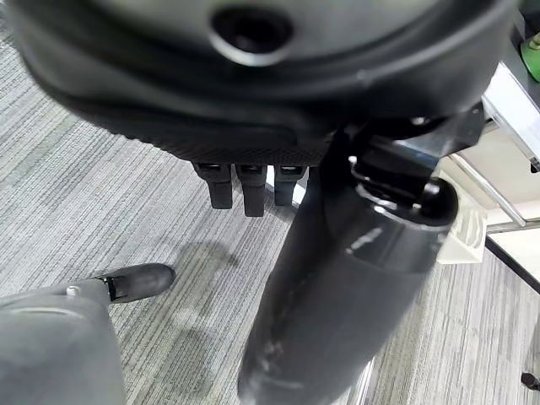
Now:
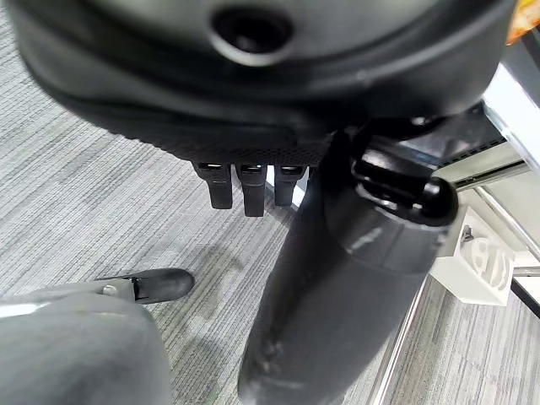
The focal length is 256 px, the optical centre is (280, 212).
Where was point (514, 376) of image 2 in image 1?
[493, 326]
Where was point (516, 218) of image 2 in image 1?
[487, 178]
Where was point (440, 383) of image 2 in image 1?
[426, 341]
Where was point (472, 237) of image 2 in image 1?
hidden
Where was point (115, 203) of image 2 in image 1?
[77, 202]
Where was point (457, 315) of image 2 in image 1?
[437, 277]
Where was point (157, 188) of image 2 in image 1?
[122, 182]
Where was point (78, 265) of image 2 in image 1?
[46, 271]
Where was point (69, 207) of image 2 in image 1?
[27, 211]
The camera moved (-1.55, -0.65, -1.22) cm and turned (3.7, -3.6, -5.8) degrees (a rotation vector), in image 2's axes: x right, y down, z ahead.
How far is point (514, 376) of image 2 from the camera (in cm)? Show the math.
In image 1: (493, 326)
Lens distortion: small
Corrected for the turn = (493, 326) rotated by (-3.7, 3.6, 5.8) degrees = (515, 378)
Shift in y = 378 - 376 = 2 px, too small to triangulate
Depth: about 96.2 cm
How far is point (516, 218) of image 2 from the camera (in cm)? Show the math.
In image 1: (487, 178)
Lens distortion: small
Corrected for the turn = (487, 178) rotated by (-3.7, 3.6, 5.8) degrees = (516, 216)
Shift in y = 216 - 218 = -2 px, too small to triangulate
Depth: about 73.9 cm
